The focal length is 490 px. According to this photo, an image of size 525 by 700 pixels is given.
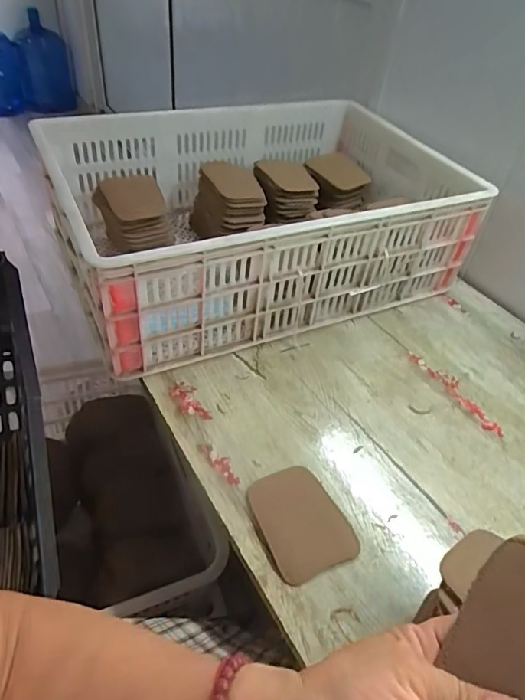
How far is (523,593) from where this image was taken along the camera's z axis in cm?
27.2

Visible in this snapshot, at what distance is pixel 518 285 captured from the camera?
0.899 metres

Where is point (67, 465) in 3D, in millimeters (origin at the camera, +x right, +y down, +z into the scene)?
(-353, 209, 888)

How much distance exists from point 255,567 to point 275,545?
29mm

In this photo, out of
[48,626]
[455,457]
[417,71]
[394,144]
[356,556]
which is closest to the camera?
[48,626]

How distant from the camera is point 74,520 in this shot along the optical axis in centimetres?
86.1

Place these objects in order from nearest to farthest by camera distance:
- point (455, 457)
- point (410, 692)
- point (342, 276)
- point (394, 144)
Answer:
point (410, 692), point (455, 457), point (342, 276), point (394, 144)

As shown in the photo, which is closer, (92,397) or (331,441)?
(331,441)

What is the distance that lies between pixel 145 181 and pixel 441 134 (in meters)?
0.838

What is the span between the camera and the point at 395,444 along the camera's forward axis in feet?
2.000

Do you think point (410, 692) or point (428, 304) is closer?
point (410, 692)

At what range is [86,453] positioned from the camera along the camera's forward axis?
2.902ft

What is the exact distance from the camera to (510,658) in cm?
25.9

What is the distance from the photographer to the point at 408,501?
0.552 metres

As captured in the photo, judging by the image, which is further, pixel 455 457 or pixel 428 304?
pixel 428 304

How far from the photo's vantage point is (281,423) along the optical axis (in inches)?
24.38

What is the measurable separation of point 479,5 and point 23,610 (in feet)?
4.134

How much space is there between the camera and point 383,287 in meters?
0.792

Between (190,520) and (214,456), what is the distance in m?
0.229

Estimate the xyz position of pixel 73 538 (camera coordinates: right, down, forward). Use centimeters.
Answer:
(-31.9, 31.8, 83.0)

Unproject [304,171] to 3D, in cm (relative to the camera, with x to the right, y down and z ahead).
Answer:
(8.6, -36.0, 99.2)

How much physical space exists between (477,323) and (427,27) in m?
0.623

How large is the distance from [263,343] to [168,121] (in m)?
0.437
